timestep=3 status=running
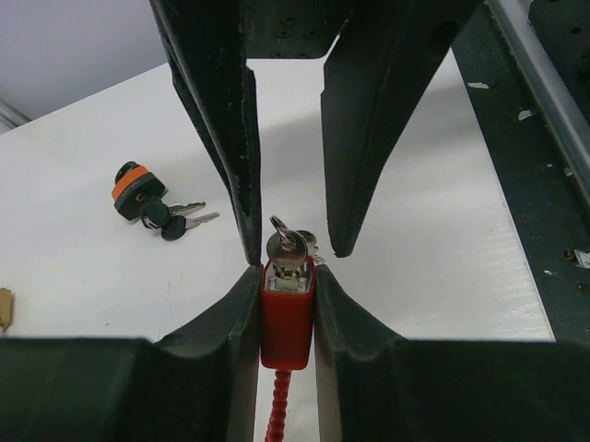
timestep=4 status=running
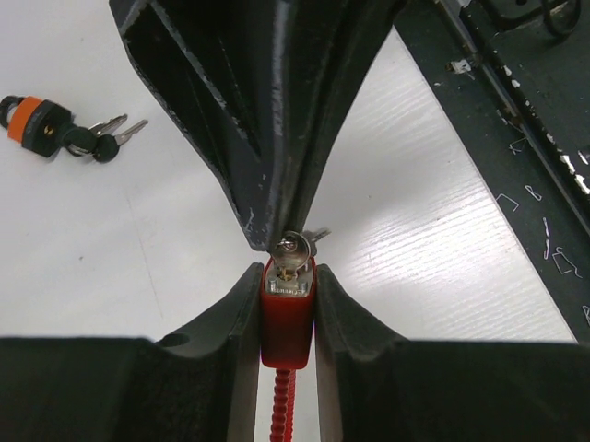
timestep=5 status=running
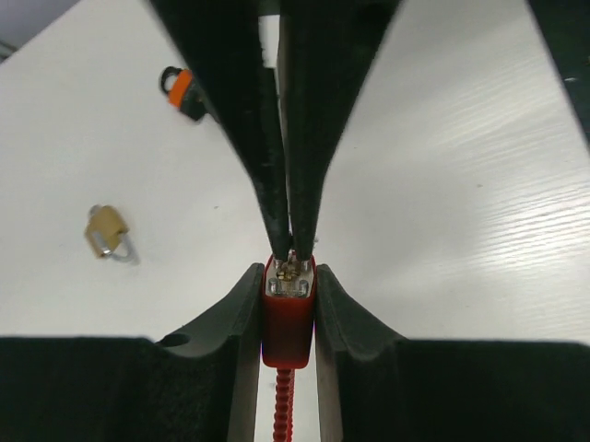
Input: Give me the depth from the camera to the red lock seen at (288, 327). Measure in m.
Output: around 0.12 m
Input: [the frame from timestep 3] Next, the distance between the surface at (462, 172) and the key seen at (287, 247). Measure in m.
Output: around 0.15 m
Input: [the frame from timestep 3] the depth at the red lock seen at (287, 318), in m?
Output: around 0.12 m
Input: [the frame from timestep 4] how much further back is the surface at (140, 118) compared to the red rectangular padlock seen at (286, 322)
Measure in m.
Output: around 0.18 m
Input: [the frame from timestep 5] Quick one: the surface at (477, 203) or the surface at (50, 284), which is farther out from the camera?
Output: the surface at (50, 284)
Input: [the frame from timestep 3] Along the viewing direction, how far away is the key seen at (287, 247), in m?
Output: around 0.13 m
